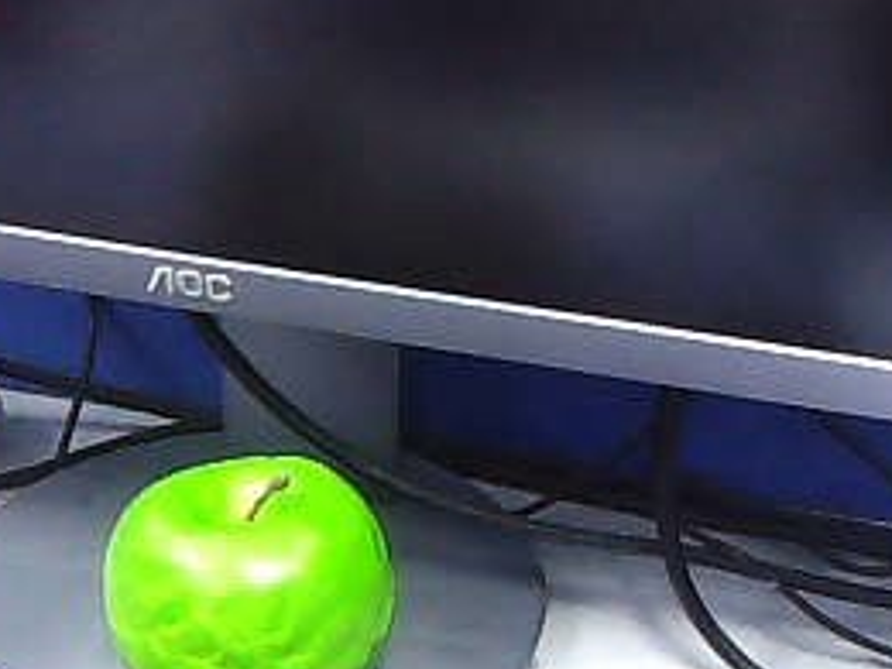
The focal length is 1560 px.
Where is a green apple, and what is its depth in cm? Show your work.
Position in the image: (248, 564)
Endpoints: (115, 637), (389, 559)
Size in pixels = √((389 - 115)² + (637 - 559)²) = 285 px
Real size ≈ 7.7 cm
Distance from the camera = focal length × real size / size in pixels = 1560 × 7.7 / 285 = 42.1 cm
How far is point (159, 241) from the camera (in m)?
0.422
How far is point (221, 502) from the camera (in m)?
0.430
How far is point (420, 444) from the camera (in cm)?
60.2
